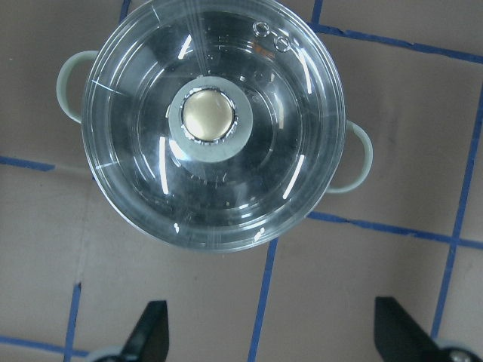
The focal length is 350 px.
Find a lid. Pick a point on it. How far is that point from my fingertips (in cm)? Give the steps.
Where the fingertips would meet: at (268, 307), depth ≈ 16.0 cm
Lid: at (213, 113), depth ≈ 26.1 cm
Forward = object depth − fingertip depth = 26.1 − 16.0 = 10.1 cm
Right of the fingertips ≈ -3.3 cm
Down from the fingertips ≈ -10.8 cm
Straight-line distance = √(forward² + right² + down²) = √(10.1² + (-3.3)² + (-10.8)²) = 15.2 cm
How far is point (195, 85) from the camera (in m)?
0.28
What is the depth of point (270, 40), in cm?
35.0
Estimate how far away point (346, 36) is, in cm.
45.1
